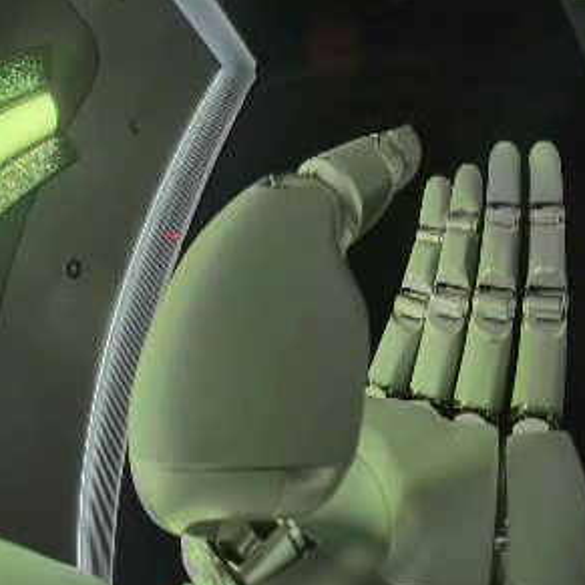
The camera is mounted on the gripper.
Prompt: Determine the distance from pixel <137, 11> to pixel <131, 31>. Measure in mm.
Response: about 106 millimetres

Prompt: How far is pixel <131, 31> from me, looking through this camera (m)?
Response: about 1.112 metres

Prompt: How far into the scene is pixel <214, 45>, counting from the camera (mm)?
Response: about 1477 millimetres

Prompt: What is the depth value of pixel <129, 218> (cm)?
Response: about 141.6 centimetres

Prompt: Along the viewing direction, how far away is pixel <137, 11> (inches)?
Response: about 43.0 inches

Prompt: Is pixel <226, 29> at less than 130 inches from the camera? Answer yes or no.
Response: yes

